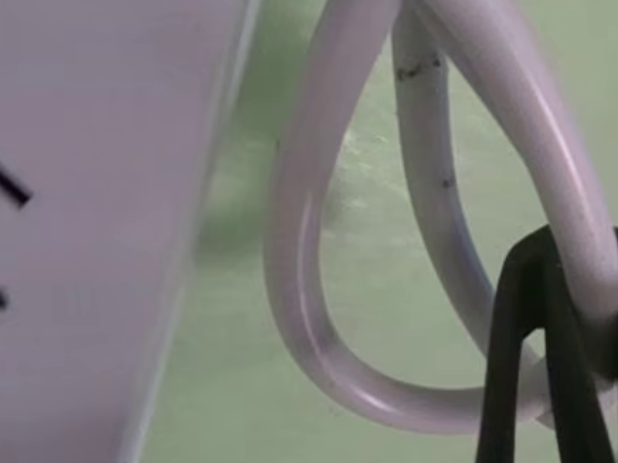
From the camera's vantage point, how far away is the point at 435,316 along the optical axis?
17.3 cm

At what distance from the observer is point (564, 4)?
0.160m

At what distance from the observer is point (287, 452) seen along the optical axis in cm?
17.0

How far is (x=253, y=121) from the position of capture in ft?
0.474

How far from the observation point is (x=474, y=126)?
0.528 ft

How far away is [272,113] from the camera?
0.145 metres

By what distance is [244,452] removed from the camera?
16.7cm

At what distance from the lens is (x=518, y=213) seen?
0.172 m

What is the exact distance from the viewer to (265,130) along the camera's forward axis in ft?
0.478
